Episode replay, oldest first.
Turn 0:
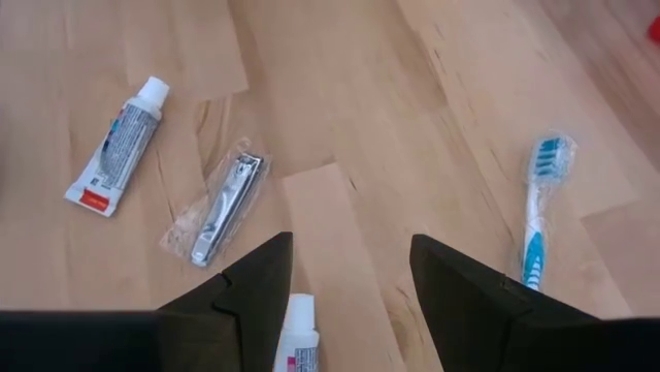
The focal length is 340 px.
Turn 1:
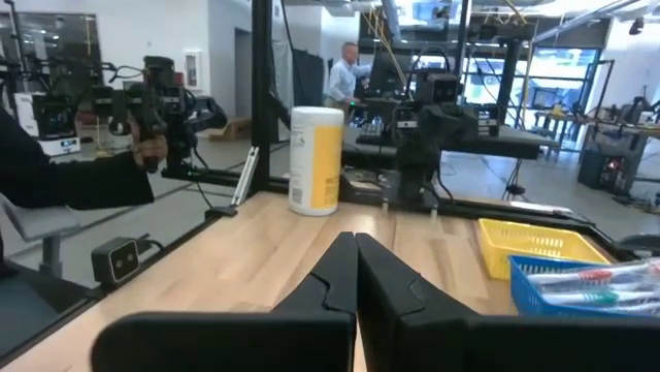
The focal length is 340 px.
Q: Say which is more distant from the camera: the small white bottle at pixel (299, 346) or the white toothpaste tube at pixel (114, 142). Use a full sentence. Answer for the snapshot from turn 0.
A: Of the small white bottle at pixel (299, 346) and the white toothpaste tube at pixel (114, 142), the one sitting further away is the white toothpaste tube.
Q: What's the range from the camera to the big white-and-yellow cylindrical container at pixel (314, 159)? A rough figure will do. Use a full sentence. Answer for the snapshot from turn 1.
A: Relative to the camera, the big white-and-yellow cylindrical container at pixel (314, 159) sits at a depth of 66cm.
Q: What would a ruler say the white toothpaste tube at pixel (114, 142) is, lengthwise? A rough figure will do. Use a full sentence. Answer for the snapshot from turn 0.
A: In real life, the white toothpaste tube at pixel (114, 142) is about 10cm long.
